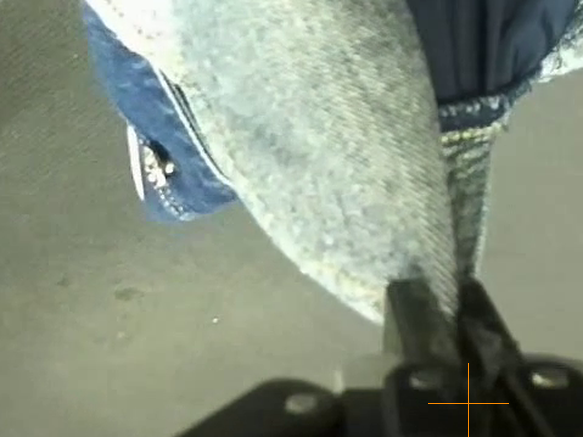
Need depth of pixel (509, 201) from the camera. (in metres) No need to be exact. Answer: Approx. 2.3 metres.
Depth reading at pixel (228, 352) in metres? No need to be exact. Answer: Approx. 2.5 metres.
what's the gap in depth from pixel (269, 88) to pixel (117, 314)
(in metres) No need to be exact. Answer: Approx. 2.1 metres.
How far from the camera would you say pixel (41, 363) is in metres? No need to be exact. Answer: Approx. 2.4 metres.
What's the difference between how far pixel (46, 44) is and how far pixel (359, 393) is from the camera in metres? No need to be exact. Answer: Approx. 1.6 metres.
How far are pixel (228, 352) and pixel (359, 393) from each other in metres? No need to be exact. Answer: Approx. 2.4 metres.
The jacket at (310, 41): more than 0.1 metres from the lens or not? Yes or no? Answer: Yes.
